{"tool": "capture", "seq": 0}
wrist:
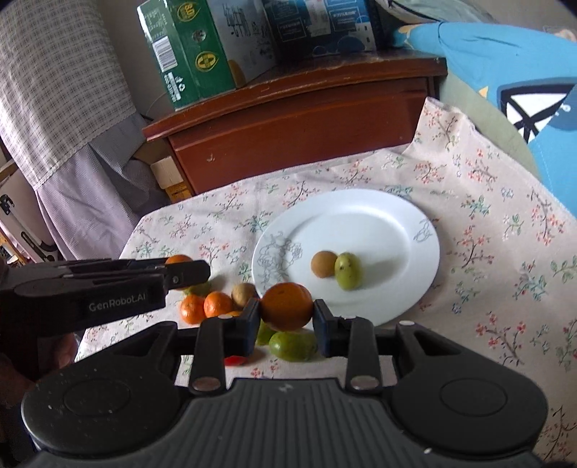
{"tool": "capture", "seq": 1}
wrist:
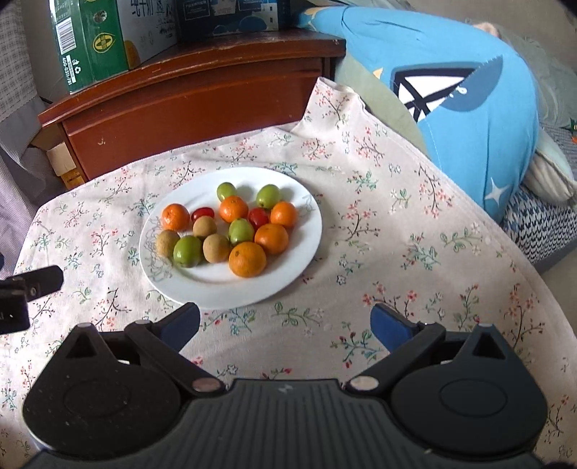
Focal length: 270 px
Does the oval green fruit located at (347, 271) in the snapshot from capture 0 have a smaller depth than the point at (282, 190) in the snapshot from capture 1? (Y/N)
Y
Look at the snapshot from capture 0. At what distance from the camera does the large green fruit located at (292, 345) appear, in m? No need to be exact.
0.21 m
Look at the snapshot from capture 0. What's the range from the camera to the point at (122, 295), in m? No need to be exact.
0.11 m
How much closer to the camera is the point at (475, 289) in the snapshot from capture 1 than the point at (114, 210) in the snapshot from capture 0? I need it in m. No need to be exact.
0.34 m
